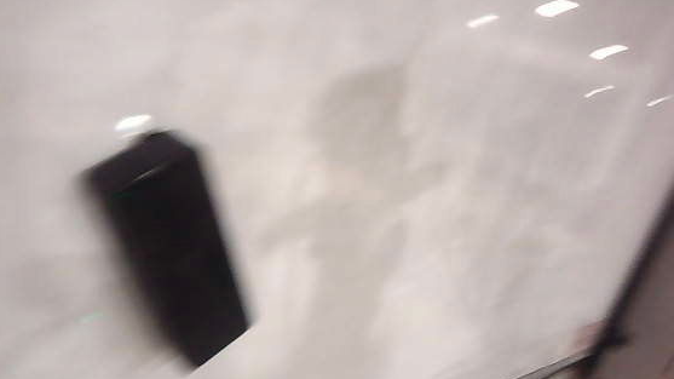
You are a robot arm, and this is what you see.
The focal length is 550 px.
### I'm trying to tell which is farther from the camera, the whiteboard seen at (420, 219) or the black eraser seen at (168, 246). Reply in plain English.
Of the whiteboard seen at (420, 219) and the black eraser seen at (168, 246), the one sitting further away is the whiteboard.

### Looking at this picture, how long is the black eraser seen at (168, 246)? Roughly is fine. Reply in plain English.
The overall length of the black eraser seen at (168, 246) works out to 12 centimetres.

### What is the direct line distance between the black eraser seen at (168, 246) and the whiteboard seen at (420, 219)? Roughly is fine. Reply in plain English.
The estimated distance from the whiteboard seen at (420, 219) to the black eraser seen at (168, 246) is 25 centimetres.

